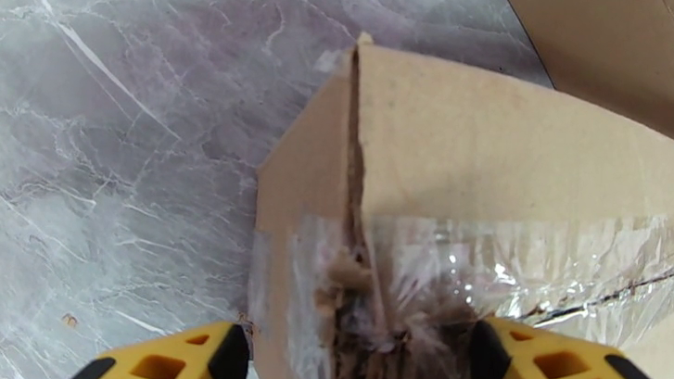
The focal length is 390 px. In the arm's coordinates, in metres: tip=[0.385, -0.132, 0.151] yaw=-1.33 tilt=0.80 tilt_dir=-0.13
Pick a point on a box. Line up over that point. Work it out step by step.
Box: at (469, 193)
Spot straight below the gripper: (371, 339)
Offset right in the picture ≈ 0.020 m
Offset up in the picture ≈ 0.037 m
Picture right, in the arm's axes = (cos(yaw), sin(yaw)) = (cos(-1.33), sin(-1.33)) = (0.238, -0.971)
Picture up, in the arm's axes = (-sin(yaw), cos(yaw)) = (0.971, 0.238)
Move = offset right · picture right + offset up · picture up = 0.020 · (0.238, -0.971) + 0.037 · (0.971, 0.238) = (0.041, -0.011) m
Goal = tip + move = (0.385, -0.132) + (0.041, -0.011) = (0.426, -0.143) m
Length of the move = √(0.041² + (-0.011)²) = 0.042 m
Lined up before the move (within 0.02 m)? 0.042 ≥ 0.02, so no
